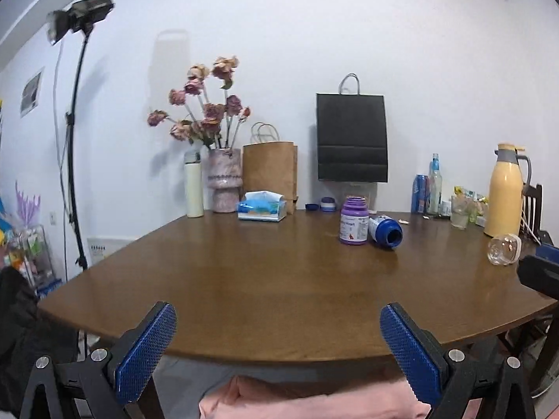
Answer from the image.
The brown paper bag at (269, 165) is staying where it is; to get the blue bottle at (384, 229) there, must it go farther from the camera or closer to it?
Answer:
farther
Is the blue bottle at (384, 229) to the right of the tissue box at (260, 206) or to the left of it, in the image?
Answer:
right
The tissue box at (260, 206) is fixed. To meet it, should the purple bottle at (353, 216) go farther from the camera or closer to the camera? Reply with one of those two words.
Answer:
farther
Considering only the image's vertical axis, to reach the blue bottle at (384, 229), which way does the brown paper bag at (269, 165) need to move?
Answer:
down
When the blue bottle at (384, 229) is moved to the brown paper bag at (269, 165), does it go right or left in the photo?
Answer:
left
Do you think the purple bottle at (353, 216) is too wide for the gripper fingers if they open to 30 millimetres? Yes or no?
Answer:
yes
